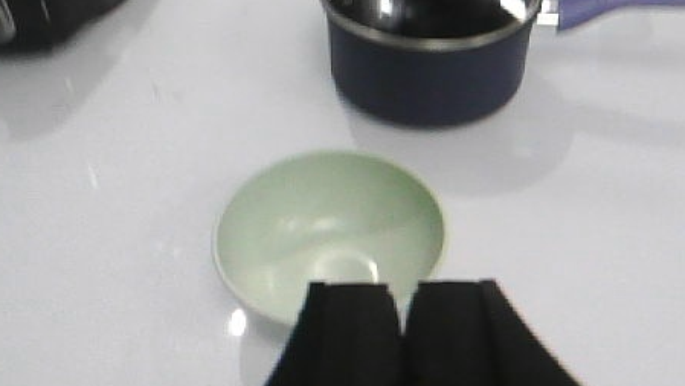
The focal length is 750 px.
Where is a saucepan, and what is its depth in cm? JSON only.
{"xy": [432, 6], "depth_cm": 54.7}
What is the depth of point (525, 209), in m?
0.528
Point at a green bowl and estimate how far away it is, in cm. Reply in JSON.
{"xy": [334, 214], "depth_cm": 52.1}
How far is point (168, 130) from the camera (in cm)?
57.9
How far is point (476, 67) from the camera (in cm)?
54.4
